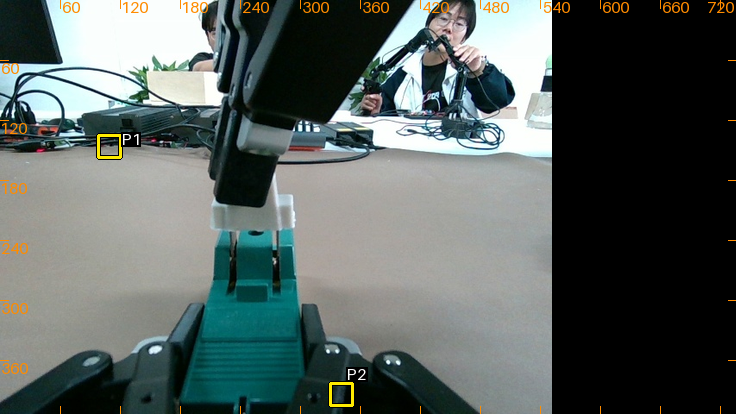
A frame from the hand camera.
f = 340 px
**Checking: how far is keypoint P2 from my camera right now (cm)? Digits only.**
8.8

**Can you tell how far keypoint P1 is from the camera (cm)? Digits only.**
61.5

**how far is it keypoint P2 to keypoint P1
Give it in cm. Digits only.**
64.4

